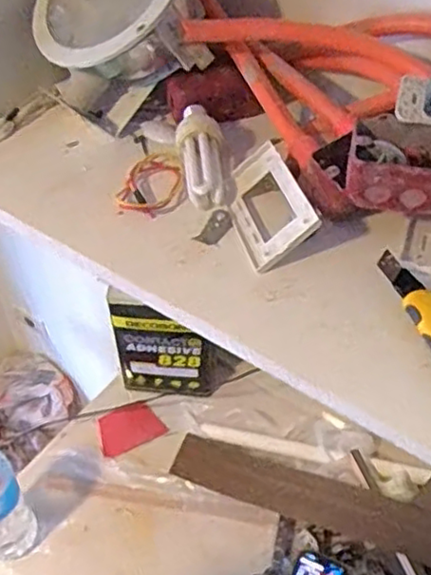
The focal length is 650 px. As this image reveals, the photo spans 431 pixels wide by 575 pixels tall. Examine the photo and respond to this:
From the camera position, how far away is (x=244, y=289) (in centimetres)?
53.6

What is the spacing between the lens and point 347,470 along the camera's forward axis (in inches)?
41.17

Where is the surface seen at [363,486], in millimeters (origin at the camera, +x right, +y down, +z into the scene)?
(227, 302, 1027)

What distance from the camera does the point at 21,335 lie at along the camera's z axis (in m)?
1.87

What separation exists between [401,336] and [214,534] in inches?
25.37

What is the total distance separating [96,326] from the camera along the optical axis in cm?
183.4

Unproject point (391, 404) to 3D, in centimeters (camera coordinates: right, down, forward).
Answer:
(12.5, 8.2, 46.8)

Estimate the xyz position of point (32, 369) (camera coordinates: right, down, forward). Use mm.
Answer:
(-536, 236, 1965)

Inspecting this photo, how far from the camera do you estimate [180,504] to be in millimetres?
1053

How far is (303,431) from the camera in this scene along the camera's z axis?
3.651ft

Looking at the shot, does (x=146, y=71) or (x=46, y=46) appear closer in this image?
(x=46, y=46)

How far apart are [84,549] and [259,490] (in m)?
0.28

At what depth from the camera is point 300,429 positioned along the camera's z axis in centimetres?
111.5

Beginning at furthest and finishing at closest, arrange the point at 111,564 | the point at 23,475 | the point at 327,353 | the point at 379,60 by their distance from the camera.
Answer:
1. the point at 23,475
2. the point at 111,564
3. the point at 379,60
4. the point at 327,353

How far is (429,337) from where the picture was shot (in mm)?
477

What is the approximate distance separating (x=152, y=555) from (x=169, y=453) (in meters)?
0.15

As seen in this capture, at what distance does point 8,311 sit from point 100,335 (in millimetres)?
257

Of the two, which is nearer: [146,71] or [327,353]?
[327,353]

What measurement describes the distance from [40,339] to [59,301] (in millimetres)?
180

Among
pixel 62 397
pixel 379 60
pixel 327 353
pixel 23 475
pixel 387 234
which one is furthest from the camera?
pixel 62 397

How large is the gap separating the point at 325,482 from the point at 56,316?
0.99 meters

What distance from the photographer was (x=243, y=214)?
1.963 feet

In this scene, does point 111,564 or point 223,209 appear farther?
point 111,564
